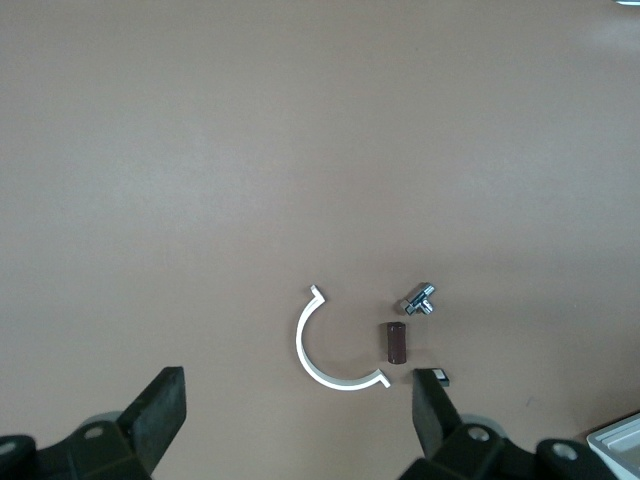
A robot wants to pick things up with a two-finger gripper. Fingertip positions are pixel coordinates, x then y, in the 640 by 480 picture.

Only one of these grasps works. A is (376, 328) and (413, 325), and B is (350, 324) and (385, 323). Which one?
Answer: A

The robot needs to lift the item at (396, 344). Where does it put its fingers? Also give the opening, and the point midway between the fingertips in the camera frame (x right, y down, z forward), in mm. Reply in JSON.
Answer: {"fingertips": [[380, 341], [408, 340]], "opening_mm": 45, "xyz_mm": [115, 156, 623]}

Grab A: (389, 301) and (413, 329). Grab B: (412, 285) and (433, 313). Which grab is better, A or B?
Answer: B

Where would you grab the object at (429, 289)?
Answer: [[409, 287], [430, 316]]

